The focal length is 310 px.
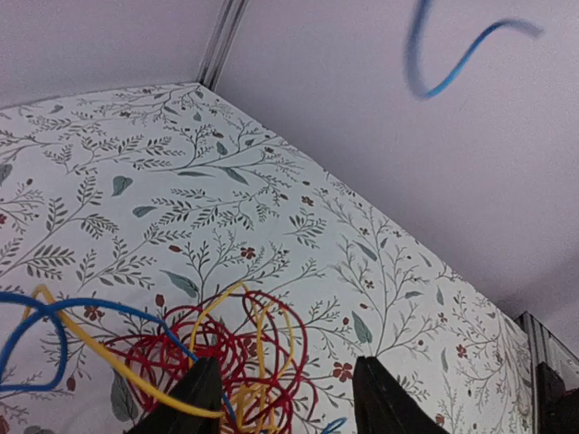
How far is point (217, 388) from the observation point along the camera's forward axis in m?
0.09

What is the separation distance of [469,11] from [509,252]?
0.36 m

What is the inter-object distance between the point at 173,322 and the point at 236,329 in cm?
4.4

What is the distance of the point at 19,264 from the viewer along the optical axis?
0.16 m

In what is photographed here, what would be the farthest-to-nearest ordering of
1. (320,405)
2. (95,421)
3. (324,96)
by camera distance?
1. (324,96)
2. (320,405)
3. (95,421)

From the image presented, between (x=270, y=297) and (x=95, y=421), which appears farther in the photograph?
(x=270, y=297)

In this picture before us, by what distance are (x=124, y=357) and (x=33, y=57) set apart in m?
0.38

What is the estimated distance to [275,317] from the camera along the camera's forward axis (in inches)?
9.09

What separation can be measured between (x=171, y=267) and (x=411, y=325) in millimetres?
231

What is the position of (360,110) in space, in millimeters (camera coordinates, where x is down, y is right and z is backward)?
(-165, 111, -460)

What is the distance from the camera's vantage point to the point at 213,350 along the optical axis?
18.9cm

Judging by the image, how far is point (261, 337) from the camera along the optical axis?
21.0cm

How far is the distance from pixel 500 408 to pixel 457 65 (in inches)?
16.99

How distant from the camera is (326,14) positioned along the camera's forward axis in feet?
1.40

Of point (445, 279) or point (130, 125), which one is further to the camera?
point (445, 279)

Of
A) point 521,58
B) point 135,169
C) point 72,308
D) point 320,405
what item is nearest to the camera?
point 72,308

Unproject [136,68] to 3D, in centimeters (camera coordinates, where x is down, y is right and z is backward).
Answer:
(-23.9, -24.6, -42.7)

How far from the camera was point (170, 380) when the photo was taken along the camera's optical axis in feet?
0.53

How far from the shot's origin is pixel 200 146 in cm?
36.4

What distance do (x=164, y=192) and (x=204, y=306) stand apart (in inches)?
4.85

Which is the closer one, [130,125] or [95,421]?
[95,421]

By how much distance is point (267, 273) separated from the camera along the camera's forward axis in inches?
10.27

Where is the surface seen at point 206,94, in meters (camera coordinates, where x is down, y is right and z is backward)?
(-0.207, -0.141, -0.492)
